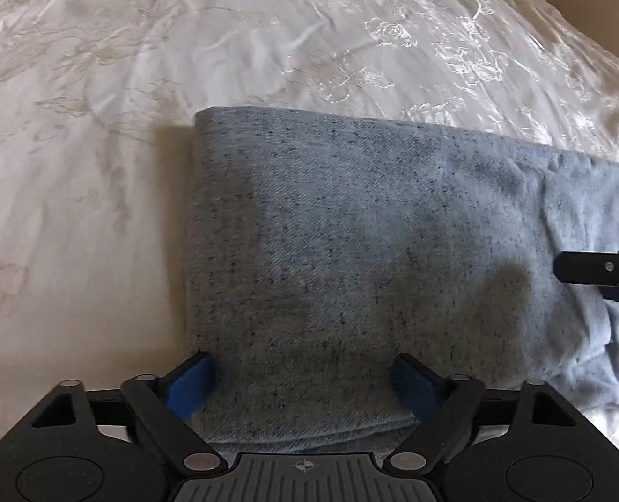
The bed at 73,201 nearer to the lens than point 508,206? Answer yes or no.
Yes
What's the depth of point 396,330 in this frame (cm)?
Approximately 14.3 cm
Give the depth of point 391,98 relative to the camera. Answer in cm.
Approximately 21.5 cm
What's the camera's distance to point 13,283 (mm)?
Approximately 122 mm
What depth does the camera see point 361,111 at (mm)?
Approximately 204 mm
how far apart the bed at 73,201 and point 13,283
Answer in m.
Approximately 0.051 m
